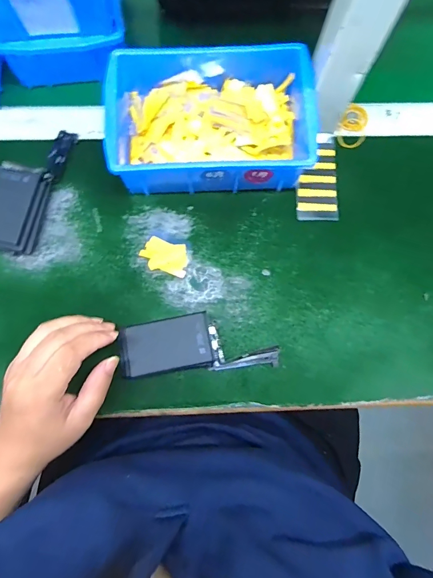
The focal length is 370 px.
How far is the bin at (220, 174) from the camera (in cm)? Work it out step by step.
Edges: (104, 118), (318, 118)
Physical size ≈ 22.5 cm
Size in the image = 318 − 104 = 214 px
Depth = focal length × physical size ÷ size in the image = 370 × 22.5 ÷ 214 = 38.9 cm
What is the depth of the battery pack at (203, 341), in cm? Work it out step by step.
Edges: (120, 361), (278, 348)
Physical size ≈ 15.1 cm
Size in the image = √((278 − 120)² + (361 − 348)²) = 159 px
Depth = focal length × physical size ÷ size in the image = 370 × 15.1 ÷ 159 = 35.1 cm
